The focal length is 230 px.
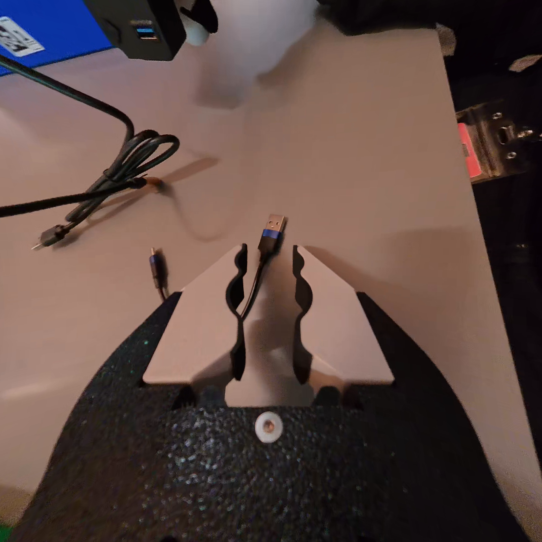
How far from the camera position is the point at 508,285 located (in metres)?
0.18

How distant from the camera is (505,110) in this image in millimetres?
197

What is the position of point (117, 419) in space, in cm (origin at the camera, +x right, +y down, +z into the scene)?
(-3.7, 3.6, 5.5)

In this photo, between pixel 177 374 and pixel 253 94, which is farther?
pixel 253 94

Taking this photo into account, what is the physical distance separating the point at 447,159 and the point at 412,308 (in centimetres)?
10.3

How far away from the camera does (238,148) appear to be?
0.19 meters

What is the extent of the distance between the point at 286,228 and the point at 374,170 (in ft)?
0.24

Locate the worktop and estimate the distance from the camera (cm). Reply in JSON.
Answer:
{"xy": [352, 146], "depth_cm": 16.8}

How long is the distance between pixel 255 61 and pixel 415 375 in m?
0.26

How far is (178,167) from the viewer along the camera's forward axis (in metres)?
0.20

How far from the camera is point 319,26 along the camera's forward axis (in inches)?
7.52

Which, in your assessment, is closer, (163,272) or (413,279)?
(413,279)

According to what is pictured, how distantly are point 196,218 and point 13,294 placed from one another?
0.649 feet

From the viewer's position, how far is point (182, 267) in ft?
0.60

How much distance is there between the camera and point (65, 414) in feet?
0.60

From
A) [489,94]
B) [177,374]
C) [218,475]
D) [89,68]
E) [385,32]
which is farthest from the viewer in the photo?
[89,68]

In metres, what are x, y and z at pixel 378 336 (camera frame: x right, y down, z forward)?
(0.036, 0.022, 0.076)

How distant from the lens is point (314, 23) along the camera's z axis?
0.19m
